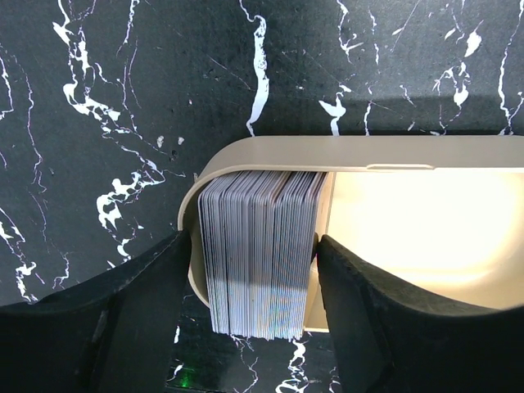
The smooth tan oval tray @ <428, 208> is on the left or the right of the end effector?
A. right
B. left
A.

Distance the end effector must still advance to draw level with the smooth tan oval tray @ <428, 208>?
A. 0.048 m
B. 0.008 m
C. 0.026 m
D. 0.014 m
C.

